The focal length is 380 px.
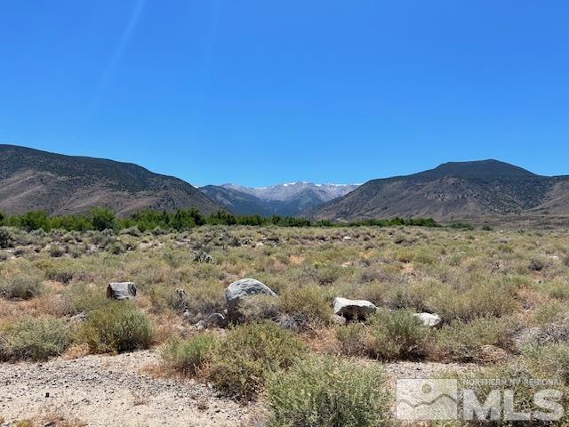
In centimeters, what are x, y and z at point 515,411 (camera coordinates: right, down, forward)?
(230, 197, 382)

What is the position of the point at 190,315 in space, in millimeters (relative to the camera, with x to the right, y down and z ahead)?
(-2409, 2615, 9852)

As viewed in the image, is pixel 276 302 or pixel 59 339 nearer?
pixel 59 339

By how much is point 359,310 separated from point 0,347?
7136mm

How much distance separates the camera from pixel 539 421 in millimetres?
3766

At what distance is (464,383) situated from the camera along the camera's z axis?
13.8 ft

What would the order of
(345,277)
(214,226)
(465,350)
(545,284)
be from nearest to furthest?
(465,350), (545,284), (345,277), (214,226)

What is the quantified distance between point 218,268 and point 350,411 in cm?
1199

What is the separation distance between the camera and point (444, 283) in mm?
12211

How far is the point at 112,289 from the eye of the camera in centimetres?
1050

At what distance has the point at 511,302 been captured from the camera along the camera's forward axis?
28.7 ft

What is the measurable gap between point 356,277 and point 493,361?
278 inches

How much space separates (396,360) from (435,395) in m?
2.16

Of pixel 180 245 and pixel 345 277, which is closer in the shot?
pixel 345 277

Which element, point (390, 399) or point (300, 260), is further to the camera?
point (300, 260)

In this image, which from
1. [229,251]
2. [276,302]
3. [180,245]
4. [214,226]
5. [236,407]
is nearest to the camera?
[236,407]

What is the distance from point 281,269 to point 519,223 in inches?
3095

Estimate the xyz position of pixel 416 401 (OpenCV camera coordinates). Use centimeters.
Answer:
(157, 223, 455)

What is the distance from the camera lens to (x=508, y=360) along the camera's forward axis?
5.64 metres

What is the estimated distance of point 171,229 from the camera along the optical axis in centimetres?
3928

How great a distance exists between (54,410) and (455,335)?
6186mm

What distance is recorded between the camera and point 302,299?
28.6 ft

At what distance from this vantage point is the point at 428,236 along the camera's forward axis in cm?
3228
